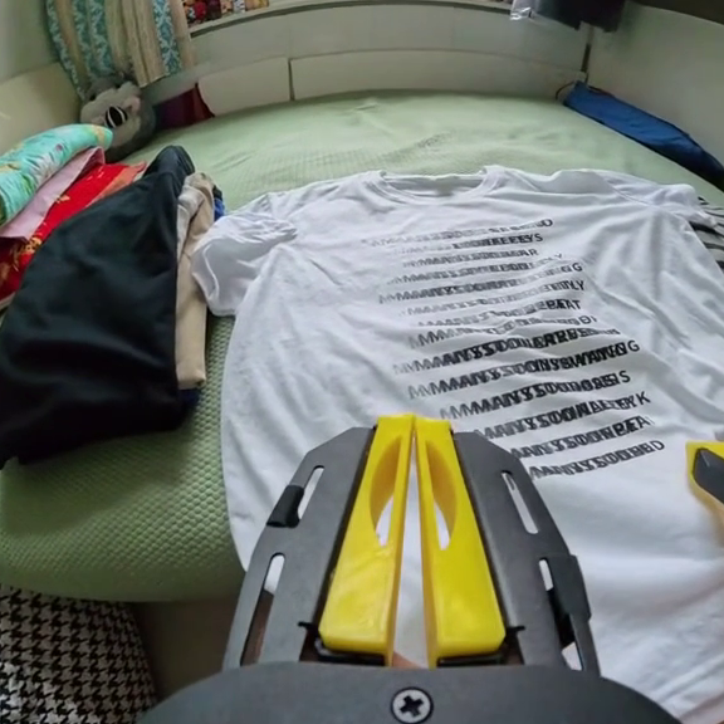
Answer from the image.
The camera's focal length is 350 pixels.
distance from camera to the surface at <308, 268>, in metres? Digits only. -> 0.465
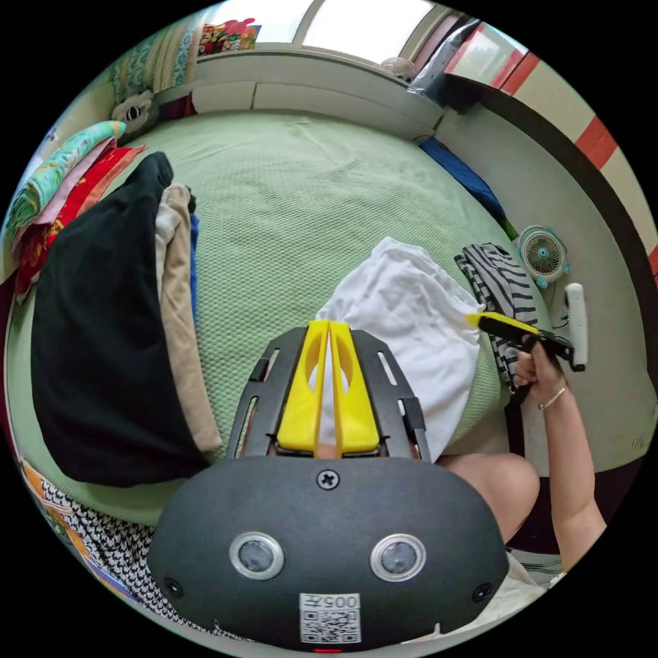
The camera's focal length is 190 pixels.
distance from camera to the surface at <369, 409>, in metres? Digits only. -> 0.074
